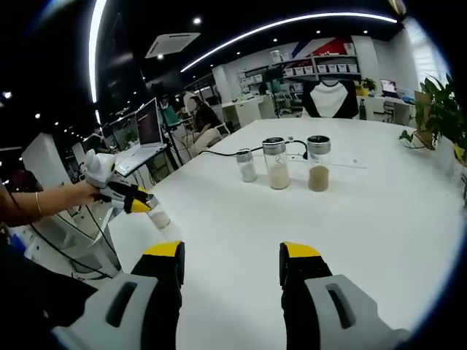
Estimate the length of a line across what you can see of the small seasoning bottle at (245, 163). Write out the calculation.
Actual size ≈ 9.8 cm
Edge pixels: (242, 149), (250, 182)
Size in pixels = sqrt((250 - 242)^2 + (182 - 149)^2) = 34 px
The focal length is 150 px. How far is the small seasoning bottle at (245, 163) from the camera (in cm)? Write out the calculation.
Distance = focal length * actual size / size in pixels = 150 * 9.8 / 34 = 43.2 cm
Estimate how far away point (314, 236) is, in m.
0.23
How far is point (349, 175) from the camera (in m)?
0.33
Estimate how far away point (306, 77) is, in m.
3.57
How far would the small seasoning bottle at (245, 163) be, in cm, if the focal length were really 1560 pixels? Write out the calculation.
Distance = focal length * actual size / size in pixels = 1560 * 9.8 / 34 = 449.6 cm
